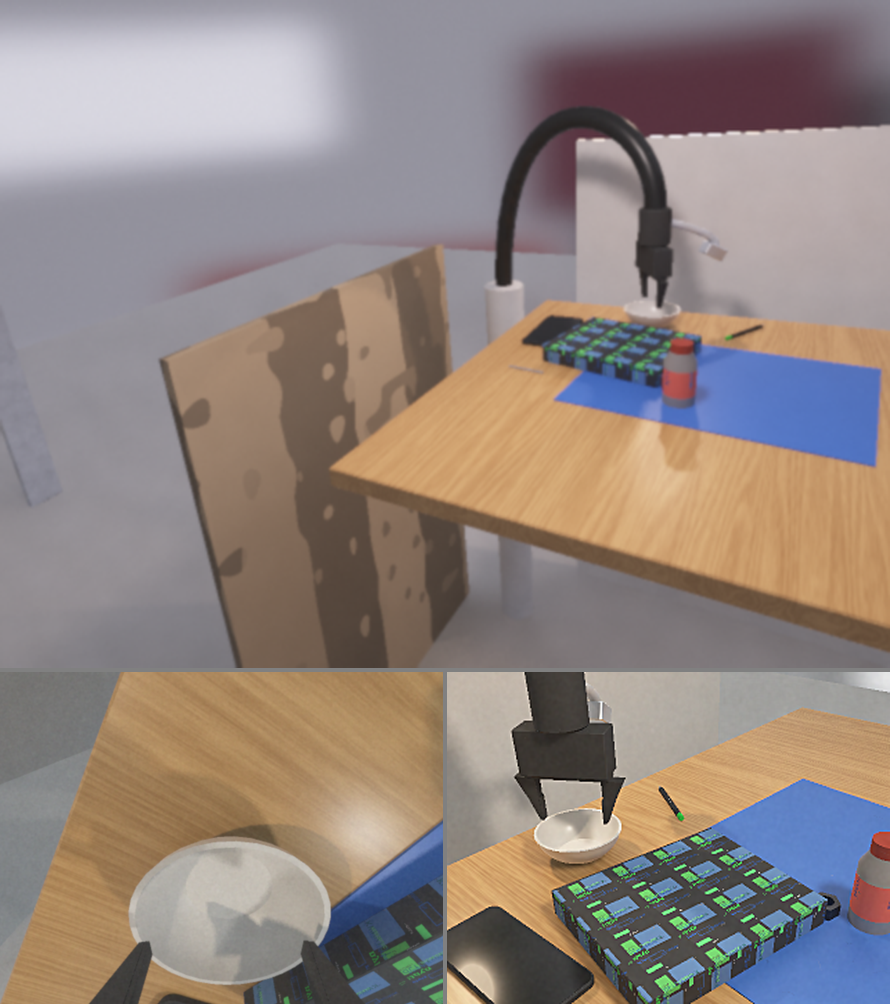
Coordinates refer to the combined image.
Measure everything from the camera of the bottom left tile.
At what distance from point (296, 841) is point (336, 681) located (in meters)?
0.078

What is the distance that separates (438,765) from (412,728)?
0.026 metres

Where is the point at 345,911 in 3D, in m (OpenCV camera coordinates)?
(0.084, 0.050, 0.168)

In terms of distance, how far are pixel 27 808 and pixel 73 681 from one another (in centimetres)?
87.5

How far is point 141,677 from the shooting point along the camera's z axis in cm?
10.5

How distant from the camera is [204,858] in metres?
0.145

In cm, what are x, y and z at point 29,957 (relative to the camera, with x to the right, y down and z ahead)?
(-14.4, 8.9, 19.5)

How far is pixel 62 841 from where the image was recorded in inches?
5.70

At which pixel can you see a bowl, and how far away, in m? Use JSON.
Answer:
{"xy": [229, 911], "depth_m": 0.165}

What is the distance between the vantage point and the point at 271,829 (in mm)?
139

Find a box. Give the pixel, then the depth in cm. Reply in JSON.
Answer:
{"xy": [414, 966], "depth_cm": 14.9}

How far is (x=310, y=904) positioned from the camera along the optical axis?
13.7cm

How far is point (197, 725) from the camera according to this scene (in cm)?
11.3

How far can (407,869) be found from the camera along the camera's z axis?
0.150 meters

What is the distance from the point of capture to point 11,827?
1.214 m
